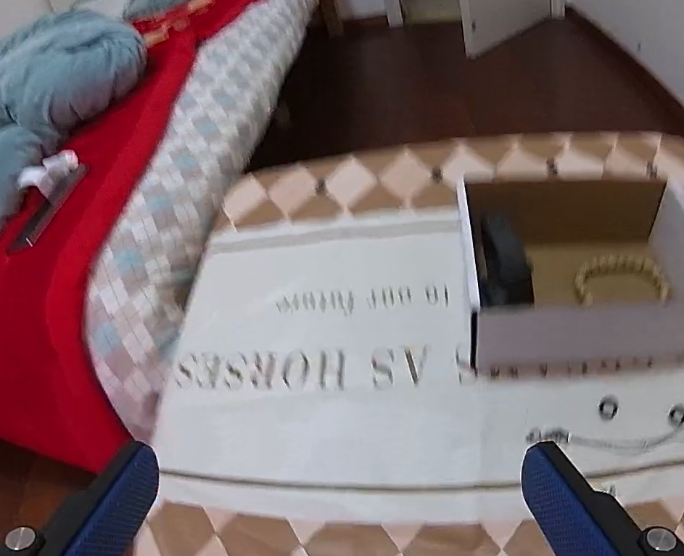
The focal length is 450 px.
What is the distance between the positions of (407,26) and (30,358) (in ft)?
7.302

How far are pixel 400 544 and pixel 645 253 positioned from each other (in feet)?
1.008

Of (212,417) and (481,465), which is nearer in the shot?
(481,465)

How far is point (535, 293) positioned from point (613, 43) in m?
1.829

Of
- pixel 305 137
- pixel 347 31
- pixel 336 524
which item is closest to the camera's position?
pixel 336 524

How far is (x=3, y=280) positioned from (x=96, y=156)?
0.757 feet

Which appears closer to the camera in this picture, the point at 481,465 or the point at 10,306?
the point at 481,465

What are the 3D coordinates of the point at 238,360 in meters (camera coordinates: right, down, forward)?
(-0.083, 0.065, 0.345)

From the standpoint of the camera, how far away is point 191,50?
2.572 feet

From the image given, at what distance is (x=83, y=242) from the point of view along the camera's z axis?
16.75 inches

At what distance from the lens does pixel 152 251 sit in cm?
45.7

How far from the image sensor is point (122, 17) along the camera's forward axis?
5.354 feet

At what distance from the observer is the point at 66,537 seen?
2.40 inches

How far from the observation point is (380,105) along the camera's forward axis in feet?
4.825

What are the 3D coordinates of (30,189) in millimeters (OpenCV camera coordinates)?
(-495, -153, 575)

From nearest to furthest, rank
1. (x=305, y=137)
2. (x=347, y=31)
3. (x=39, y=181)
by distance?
(x=39, y=181), (x=305, y=137), (x=347, y=31)

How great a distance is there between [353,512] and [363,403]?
7.7 centimetres

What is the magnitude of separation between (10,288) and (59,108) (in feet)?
1.303

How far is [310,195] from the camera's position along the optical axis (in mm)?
463

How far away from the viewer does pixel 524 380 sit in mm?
281

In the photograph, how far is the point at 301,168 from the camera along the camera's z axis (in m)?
0.499

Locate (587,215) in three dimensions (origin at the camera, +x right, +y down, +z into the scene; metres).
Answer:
(0.200, -0.054, 0.323)

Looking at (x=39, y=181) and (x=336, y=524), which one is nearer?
(x=336, y=524)
